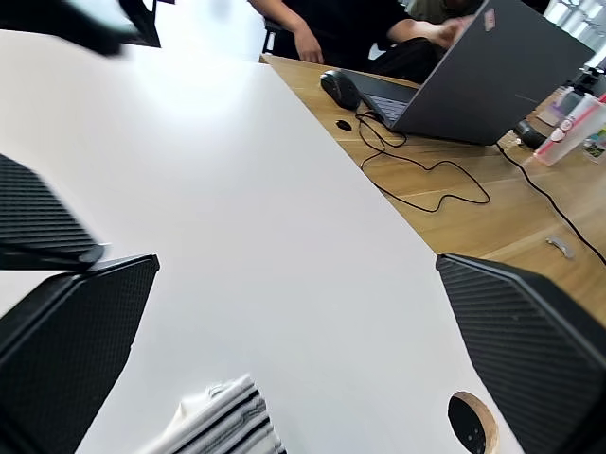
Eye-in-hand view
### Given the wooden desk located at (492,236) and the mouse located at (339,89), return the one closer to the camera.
The wooden desk.

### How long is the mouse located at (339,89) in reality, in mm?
Around 96 mm.

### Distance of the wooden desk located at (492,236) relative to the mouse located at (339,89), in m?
Around 0.365 m.

